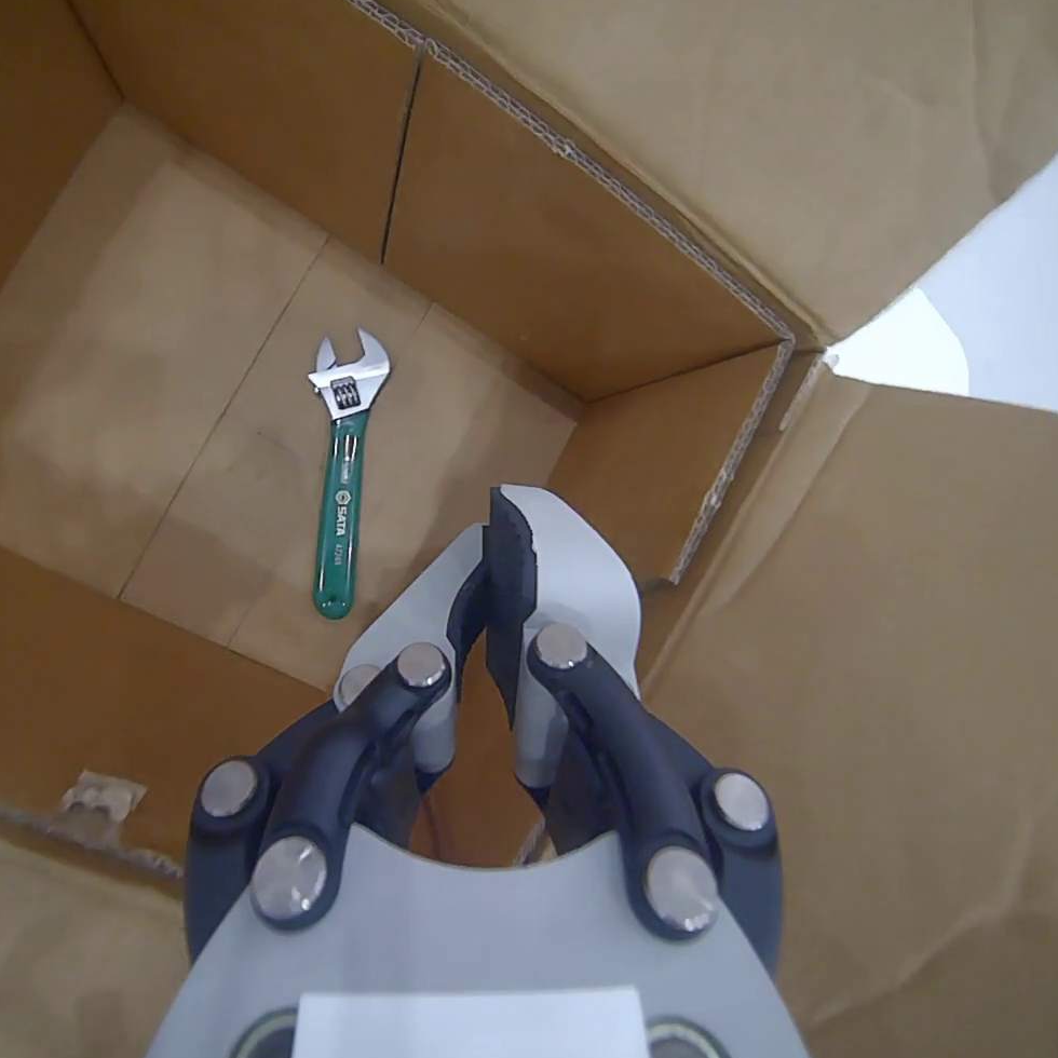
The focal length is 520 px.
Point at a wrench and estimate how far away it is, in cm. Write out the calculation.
Position in the image: (346, 387)
Endpoints: (314, 595), (350, 364)
Size in the image = sqrt((350 - 314)^2 + (595 - 364)^2) = 234 px
Actual size: about 12.6 cm
Distance = focal length * actual size / size in the image = 520 * 12.6 / 234 = 28.0 cm
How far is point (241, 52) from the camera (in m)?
0.17
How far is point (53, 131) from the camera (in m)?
0.21
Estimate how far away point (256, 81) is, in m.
0.18
